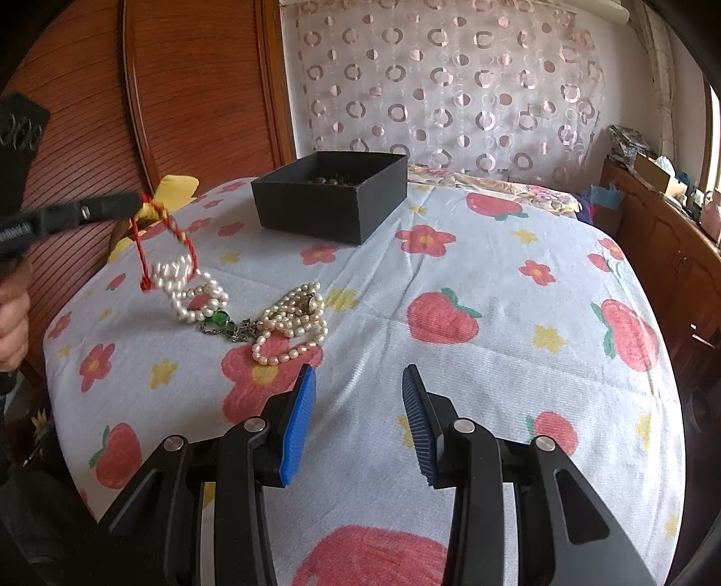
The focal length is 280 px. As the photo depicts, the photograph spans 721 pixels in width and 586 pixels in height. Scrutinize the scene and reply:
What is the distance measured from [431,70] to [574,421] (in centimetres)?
210.9

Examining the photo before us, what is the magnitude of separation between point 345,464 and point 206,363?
111mm

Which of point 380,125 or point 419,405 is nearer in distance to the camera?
point 419,405

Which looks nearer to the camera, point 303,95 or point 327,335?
point 327,335

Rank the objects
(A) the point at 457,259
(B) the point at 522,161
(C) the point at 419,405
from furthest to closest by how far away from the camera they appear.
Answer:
1. (B) the point at 522,161
2. (A) the point at 457,259
3. (C) the point at 419,405

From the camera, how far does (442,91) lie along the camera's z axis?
1.441m

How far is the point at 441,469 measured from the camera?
0.065 meters

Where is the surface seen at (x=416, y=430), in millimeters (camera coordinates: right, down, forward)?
(20, 45, 90)

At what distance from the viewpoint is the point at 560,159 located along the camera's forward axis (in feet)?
4.518

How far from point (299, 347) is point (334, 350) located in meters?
0.021

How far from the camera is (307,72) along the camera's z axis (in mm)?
1604

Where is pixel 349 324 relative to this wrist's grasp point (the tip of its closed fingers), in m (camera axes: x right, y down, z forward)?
(-0.008, -0.023, 0.050)

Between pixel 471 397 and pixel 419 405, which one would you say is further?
pixel 471 397

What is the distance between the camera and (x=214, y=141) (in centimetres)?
86.4

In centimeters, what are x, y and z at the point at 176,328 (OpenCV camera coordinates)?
(-14.4, 2.0, 18.6)

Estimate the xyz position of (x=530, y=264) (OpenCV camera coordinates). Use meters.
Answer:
(0.154, -0.035, 0.214)

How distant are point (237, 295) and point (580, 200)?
145.2 cm

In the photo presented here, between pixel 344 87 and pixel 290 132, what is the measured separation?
2.024 feet

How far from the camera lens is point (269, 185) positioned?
24.5cm

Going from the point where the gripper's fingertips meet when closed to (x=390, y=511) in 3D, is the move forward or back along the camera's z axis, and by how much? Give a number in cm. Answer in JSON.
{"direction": "back", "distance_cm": 3.4}

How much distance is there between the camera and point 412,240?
0.822ft

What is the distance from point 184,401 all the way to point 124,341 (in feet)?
0.358

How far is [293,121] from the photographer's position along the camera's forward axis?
76.85 inches

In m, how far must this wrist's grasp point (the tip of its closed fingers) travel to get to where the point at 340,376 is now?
0.025

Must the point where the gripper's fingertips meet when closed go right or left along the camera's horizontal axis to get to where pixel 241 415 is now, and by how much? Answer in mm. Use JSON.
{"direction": "left", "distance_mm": 66}

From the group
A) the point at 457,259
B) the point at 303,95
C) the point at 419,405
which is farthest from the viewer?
the point at 303,95

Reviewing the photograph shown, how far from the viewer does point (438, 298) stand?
0.191 metres
